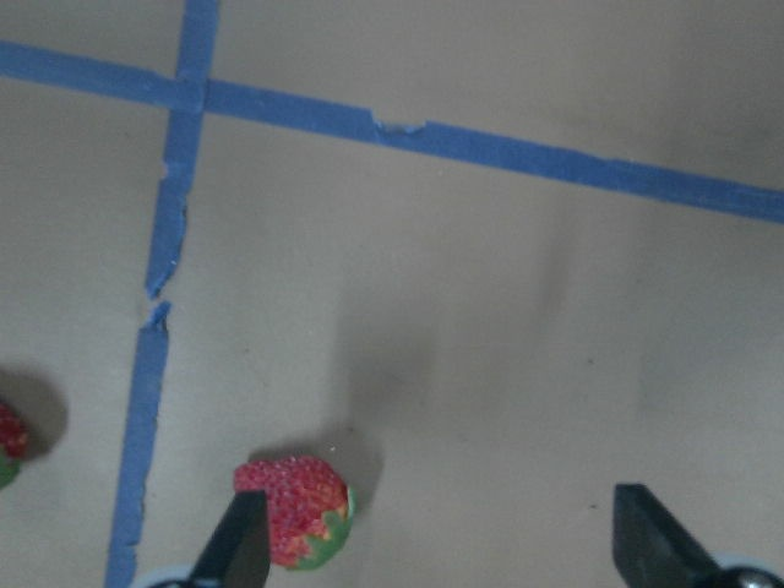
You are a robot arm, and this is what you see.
How far do I need to slide sideways to line up with the strawberry at (x=309, y=499)?
0.04 meters left
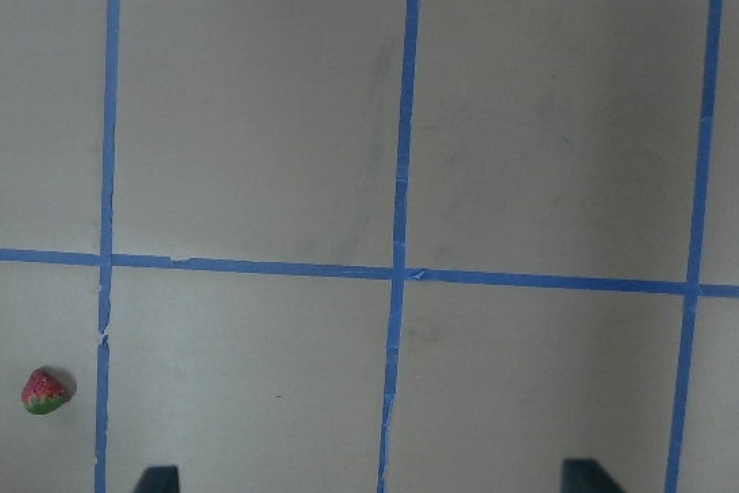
How far do I need to slide sideways to line up with the strawberry?
0.24 meters left
